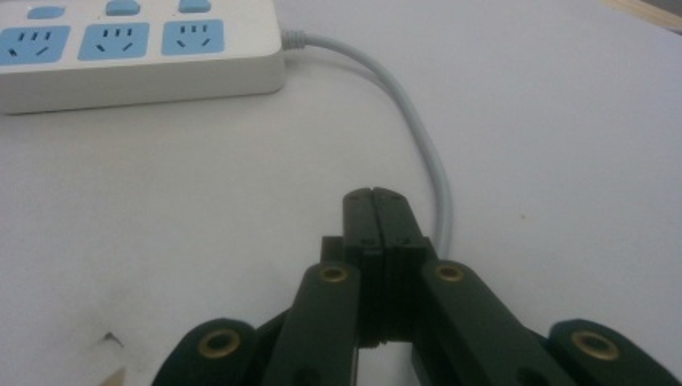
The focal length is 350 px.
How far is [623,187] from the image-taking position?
8.21 inches

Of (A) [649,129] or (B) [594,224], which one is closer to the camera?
(B) [594,224]

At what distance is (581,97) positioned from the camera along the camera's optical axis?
252mm

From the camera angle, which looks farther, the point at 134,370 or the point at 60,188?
the point at 60,188

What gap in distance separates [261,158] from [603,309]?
0.620ft

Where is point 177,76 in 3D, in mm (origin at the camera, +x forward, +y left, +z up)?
(200, 94, 67)

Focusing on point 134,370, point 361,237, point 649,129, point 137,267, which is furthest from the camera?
point 649,129

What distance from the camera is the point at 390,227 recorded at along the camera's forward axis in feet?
0.298

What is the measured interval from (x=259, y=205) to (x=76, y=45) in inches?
5.41

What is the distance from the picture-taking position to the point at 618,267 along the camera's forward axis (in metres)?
0.179

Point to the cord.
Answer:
[419,135]

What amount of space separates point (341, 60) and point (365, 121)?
61 millimetres

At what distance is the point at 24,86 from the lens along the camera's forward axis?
0.185m

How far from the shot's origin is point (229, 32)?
0.211 metres

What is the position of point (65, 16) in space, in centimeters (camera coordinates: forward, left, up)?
(20.5, 16.3, 10.4)

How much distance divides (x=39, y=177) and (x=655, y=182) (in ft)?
1.148

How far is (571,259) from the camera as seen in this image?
17.9cm

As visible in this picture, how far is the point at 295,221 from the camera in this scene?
0.583ft
